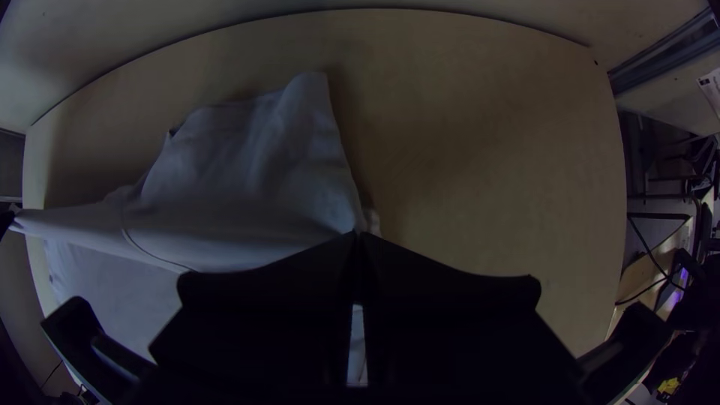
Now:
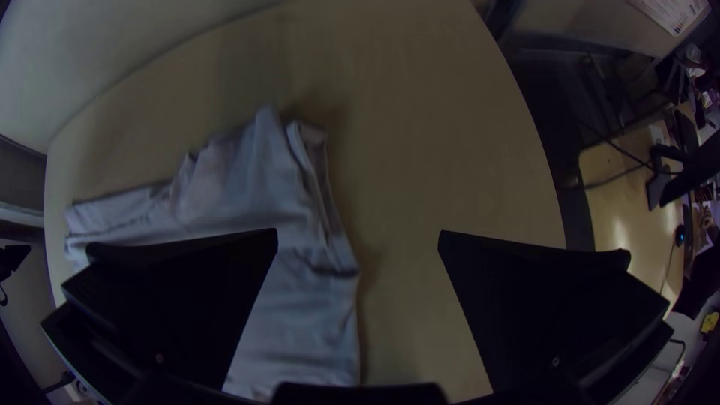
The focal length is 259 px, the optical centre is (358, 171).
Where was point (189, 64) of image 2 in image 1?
[161, 100]
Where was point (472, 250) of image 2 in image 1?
on the gripper
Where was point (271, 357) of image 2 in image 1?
out of view
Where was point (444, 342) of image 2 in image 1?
out of view
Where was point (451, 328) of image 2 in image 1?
out of view
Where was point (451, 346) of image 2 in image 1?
out of view
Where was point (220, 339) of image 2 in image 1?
on the gripper
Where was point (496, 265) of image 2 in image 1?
on the gripper
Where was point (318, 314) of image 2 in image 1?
out of view
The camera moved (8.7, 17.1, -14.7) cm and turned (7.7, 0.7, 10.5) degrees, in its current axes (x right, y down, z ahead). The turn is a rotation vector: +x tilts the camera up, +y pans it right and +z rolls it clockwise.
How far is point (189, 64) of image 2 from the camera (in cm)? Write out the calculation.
In image 1: (161, 100)
Lens distortion: too large to triangulate
Depth ≈ 33.2 cm
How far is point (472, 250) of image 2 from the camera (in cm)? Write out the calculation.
In image 1: it moves with the camera, so can't triangulate
Depth ≈ 7.9 cm
